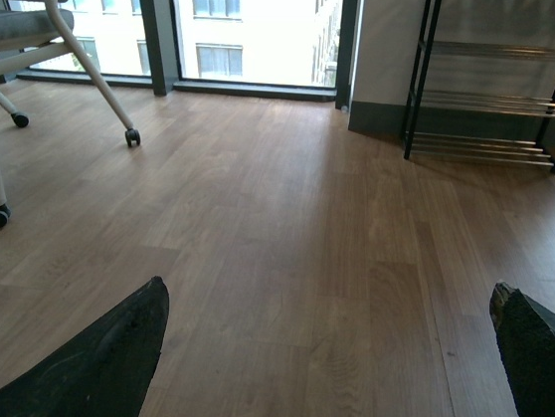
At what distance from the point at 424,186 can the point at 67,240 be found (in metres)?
0.932

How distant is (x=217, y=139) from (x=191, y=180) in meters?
0.291

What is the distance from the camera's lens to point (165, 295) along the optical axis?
0.100m

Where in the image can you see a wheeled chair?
(33, 53)

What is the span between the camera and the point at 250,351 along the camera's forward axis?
664mm

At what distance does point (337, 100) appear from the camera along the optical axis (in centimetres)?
168.5

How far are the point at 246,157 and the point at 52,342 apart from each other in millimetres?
767

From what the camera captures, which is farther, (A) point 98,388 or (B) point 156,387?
(B) point 156,387

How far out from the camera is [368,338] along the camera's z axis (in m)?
0.682

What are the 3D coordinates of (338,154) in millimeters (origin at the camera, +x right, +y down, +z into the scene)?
(200, -175, 1288)

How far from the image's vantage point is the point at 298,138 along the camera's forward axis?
1396 millimetres

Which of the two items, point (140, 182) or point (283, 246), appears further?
point (140, 182)

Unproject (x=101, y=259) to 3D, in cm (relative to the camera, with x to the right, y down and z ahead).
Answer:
(-37.7, 10.9, 86.3)

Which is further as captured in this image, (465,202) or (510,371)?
(465,202)

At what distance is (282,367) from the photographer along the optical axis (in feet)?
2.096

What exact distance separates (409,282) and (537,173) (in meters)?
0.695

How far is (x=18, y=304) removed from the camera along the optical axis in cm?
75.8

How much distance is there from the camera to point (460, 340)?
674 millimetres
